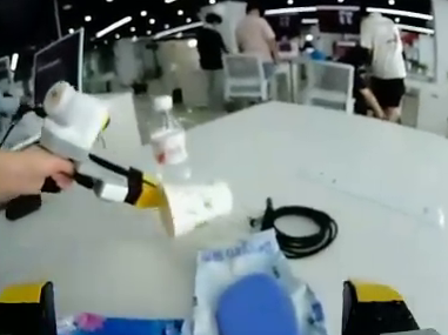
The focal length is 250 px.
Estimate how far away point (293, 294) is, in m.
0.228
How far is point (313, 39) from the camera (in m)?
2.628
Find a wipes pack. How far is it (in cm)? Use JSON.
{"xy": [260, 334], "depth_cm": 19.2}
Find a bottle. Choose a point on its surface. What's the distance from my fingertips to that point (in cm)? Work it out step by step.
Where the fingertips would meet: pixel (217, 278), depth ≈ 12.8 cm
Bottle: pixel (166, 134), depth ≈ 41.1 cm
Ahead = object depth − fingertip depth = 41.1 − 12.8 = 28.3 cm
Right of the fingertips ≈ -6.2 cm
Down from the fingertips ≈ -12.5 cm
Straight-line distance = √(ahead² + right² + down²) = √(28.3² + (-6.2)² + (-12.5)²) = 31.6 cm
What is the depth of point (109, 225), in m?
0.393
